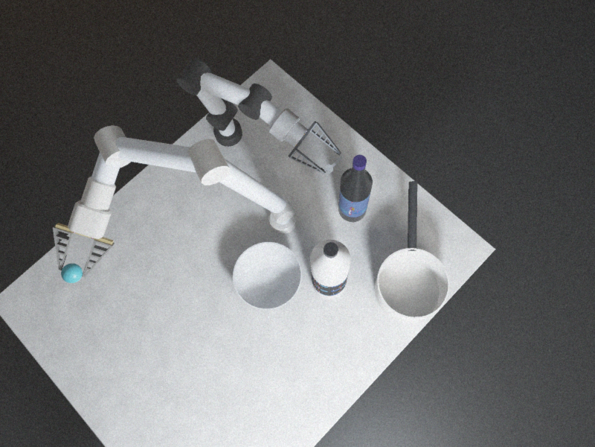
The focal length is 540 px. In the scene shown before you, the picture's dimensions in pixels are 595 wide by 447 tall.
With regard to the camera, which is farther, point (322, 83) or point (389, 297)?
point (322, 83)

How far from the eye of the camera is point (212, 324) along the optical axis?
4.457 feet

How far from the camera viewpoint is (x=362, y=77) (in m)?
2.44

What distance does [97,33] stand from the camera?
258.5 cm

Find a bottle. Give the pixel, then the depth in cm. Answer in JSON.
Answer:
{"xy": [355, 191], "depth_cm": 123.9}

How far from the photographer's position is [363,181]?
1.22m

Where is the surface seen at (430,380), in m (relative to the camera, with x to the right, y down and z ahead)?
(0.499, 0.589, 2.013)

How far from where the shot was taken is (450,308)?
6.872 ft

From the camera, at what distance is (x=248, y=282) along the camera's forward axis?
1.38 metres

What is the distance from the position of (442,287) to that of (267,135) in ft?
2.08

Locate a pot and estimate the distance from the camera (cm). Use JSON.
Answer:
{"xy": [411, 276], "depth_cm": 137.1}

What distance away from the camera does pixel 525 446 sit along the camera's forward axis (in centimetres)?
192.7

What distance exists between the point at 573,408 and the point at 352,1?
1.99 m

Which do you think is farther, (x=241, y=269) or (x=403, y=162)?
(x=403, y=162)

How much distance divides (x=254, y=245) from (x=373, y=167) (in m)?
0.40

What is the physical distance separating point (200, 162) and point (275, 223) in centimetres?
49.3

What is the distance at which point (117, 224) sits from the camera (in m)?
1.46

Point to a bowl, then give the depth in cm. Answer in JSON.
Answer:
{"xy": [267, 276], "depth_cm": 138.8}

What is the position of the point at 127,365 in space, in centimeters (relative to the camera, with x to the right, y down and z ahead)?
(-42.4, 35.3, 133.6)

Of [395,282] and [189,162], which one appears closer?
[189,162]
